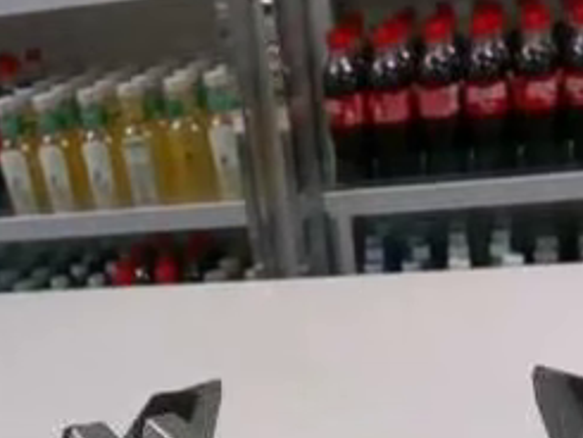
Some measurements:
Which is the more distant of the surface at column 312, row 355 and the drink shelves at column 548, row 39? Answer in a sentence.
Of the surface at column 312, row 355 and the drink shelves at column 548, row 39, the one with the larger depth is the drink shelves at column 548, row 39.
Of the surface at column 381, row 13 and the surface at column 291, row 246, is the latter farther from the camera?
nope
Am I right that the surface at column 174, row 146 is closer to the camera than the surface at column 303, row 370, or not?
nope
How far is the surface at column 291, row 246 located from the surface at column 174, row 146, in mm? Answer in a sentence.
The distance separating the surface at column 291, row 246 and the surface at column 174, row 146 is roughly 263 mm.
From this vantage point, how far off is the surface at column 500, row 194, in mm? Answer in a sentence.
The surface at column 500, row 194 appears at a camera distance of 1132 mm.
